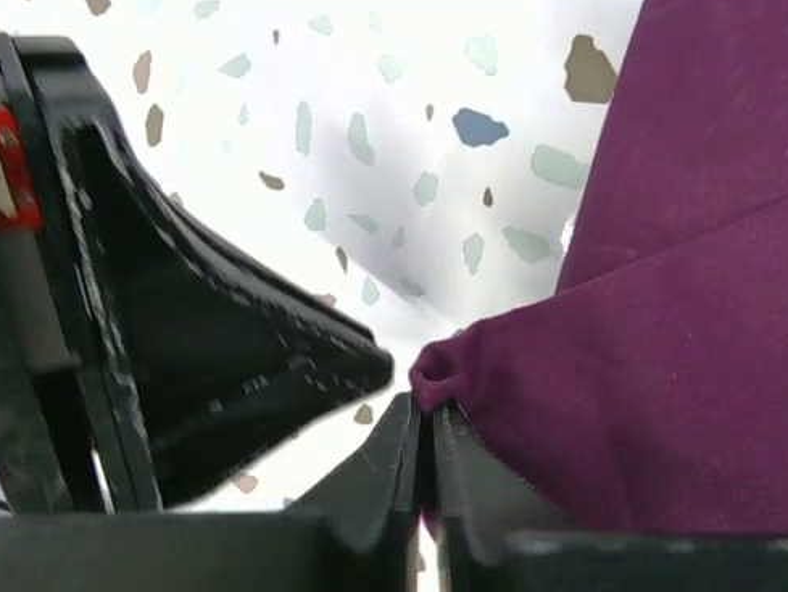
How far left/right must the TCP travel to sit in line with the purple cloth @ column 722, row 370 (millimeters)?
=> 67 to the right
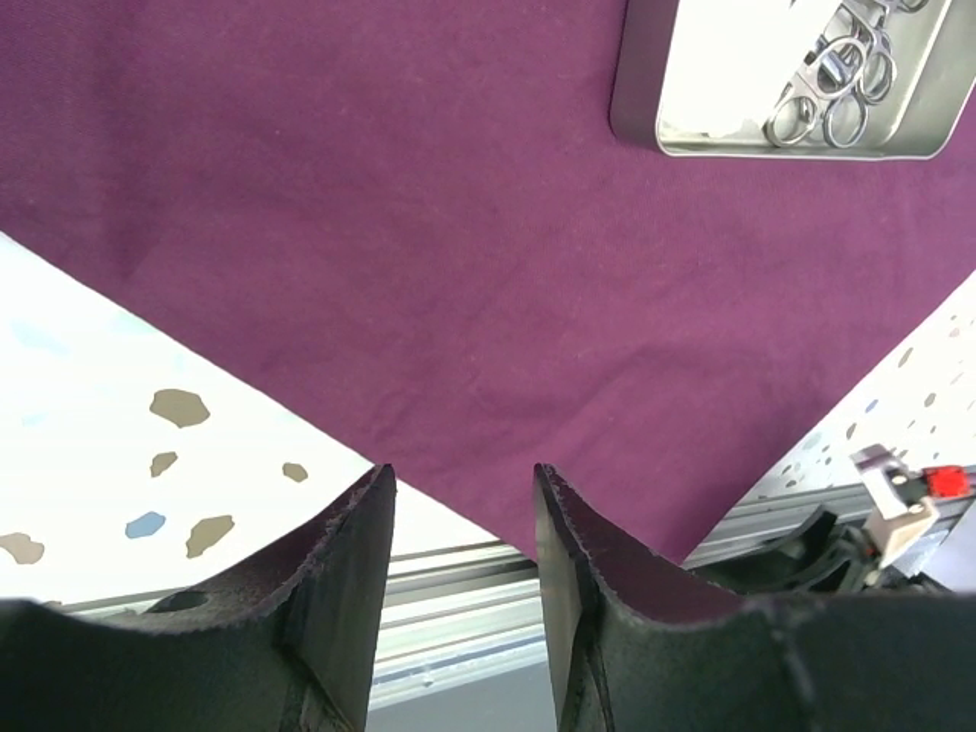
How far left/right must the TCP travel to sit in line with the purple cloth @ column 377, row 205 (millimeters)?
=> 35 to the left
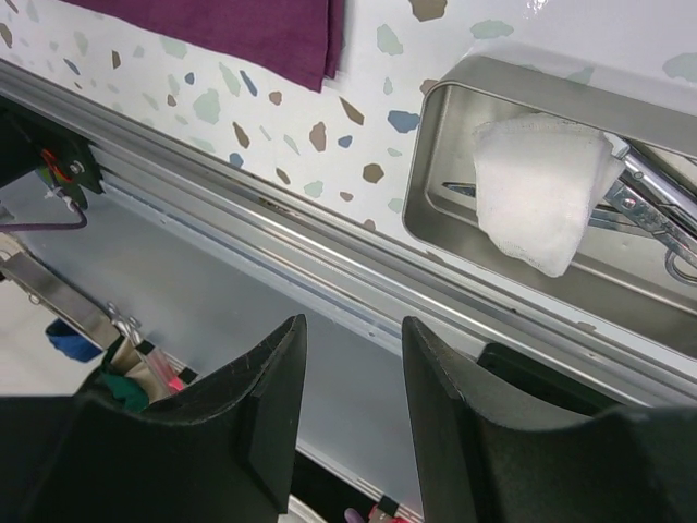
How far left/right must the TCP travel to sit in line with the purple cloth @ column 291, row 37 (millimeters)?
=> 32 to the left
